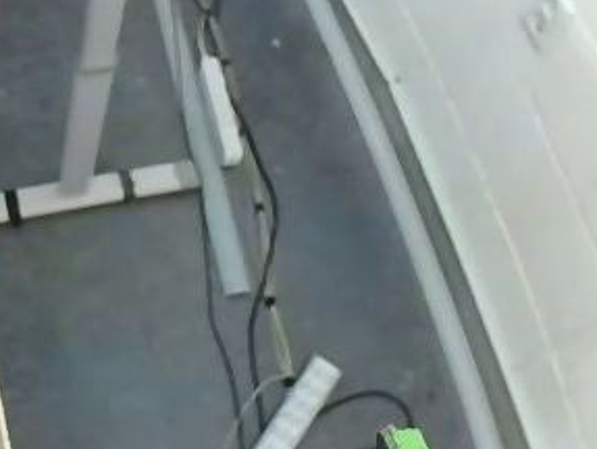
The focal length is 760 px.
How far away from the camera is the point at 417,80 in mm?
1827

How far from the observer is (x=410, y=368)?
1.71 metres

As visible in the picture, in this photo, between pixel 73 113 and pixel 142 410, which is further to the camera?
pixel 142 410

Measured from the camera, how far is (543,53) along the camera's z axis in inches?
56.41

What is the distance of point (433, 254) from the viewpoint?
1.83 m

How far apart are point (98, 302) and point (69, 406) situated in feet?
0.78

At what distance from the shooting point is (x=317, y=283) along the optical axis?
1735 millimetres

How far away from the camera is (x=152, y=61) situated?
6.126ft

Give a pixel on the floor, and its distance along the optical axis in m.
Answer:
[115, 344], 1.546 m

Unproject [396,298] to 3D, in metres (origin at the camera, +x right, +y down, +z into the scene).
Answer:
(0.234, 0.172, 1.781)

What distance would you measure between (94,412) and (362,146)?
955 mm

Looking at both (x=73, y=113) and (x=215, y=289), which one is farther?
(x=215, y=289)

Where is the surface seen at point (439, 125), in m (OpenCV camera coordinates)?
(0.342, -0.238, 1.788)

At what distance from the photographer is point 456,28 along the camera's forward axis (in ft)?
5.41

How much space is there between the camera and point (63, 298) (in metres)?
1.55

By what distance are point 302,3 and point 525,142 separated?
87.3 centimetres

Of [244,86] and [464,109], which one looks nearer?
[464,109]

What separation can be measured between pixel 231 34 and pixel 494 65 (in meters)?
0.75
